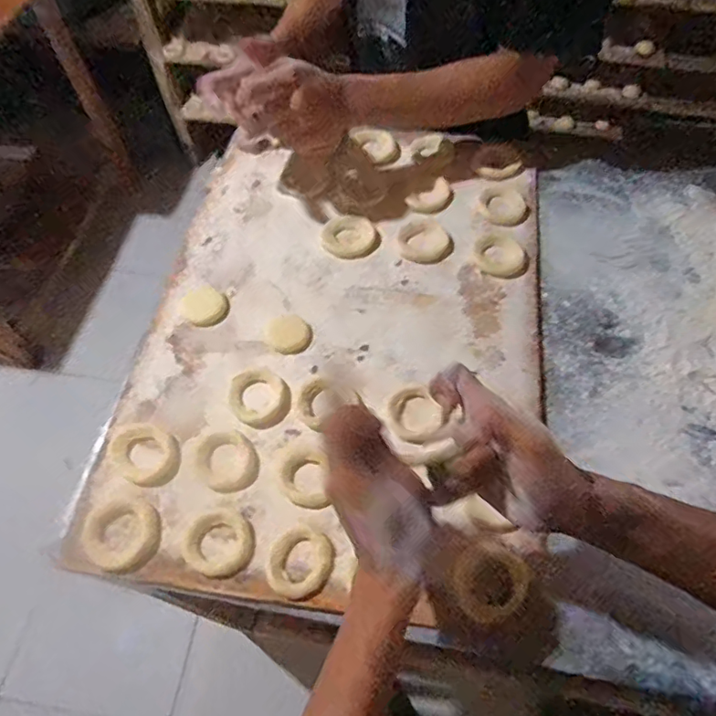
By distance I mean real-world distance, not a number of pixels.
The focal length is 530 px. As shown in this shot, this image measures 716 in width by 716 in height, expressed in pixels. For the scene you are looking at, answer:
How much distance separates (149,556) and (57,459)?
4.865 feet

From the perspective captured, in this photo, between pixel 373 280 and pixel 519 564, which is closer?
pixel 519 564

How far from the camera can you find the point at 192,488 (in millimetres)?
497

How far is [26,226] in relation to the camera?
5.673ft

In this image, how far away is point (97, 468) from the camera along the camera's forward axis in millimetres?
508

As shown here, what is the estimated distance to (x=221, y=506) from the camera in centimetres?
48.1

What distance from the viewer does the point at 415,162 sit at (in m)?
0.706

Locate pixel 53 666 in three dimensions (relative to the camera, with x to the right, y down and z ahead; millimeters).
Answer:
(-748, 757, 1300)

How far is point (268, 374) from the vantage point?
551 millimetres

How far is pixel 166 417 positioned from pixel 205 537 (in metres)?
0.128

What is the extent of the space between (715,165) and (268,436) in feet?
2.136

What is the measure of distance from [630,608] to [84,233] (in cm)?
190.2

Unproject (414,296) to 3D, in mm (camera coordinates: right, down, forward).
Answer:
(64, -71, 607)

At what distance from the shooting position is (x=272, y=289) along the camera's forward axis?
2.000ft

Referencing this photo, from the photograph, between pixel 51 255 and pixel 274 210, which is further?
pixel 51 255

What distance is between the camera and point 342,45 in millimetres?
747

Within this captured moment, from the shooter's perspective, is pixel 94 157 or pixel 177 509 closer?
pixel 177 509

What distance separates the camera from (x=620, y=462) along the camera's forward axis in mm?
515

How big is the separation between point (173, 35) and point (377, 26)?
1385 millimetres

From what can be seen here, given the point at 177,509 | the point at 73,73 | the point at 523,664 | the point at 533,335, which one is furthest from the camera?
the point at 73,73

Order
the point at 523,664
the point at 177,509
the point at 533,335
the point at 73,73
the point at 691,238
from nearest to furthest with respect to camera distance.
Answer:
1. the point at 523,664
2. the point at 177,509
3. the point at 533,335
4. the point at 691,238
5. the point at 73,73

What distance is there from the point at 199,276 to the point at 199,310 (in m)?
0.050

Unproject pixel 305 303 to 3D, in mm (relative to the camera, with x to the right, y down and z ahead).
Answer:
(-60, -62, 602)
